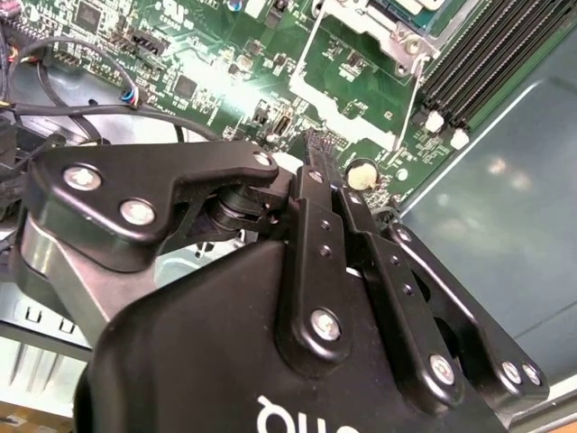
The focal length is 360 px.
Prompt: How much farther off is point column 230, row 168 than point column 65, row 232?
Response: 3.5 centimeters

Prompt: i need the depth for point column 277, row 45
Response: 19.6 centimeters

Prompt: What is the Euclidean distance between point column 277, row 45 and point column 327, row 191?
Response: 11.2 centimeters

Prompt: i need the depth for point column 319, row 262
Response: 8.3 centimeters

